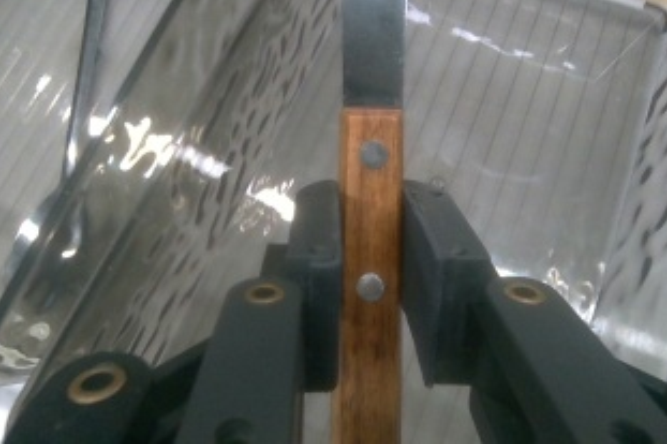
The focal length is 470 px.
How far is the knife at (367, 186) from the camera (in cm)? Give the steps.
Physical span: about 1.1 cm
Edges: (340, 186), (402, 187)
Span in the image = sqrt((402 - 340)^2 + (187 - 186)^2) = 62 px
Distance from the camera = focal length * physical span / span in the image = 470 * 1.1 / 62 = 8.3 cm
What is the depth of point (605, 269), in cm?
18.8
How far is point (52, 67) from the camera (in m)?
0.23
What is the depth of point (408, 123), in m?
0.21
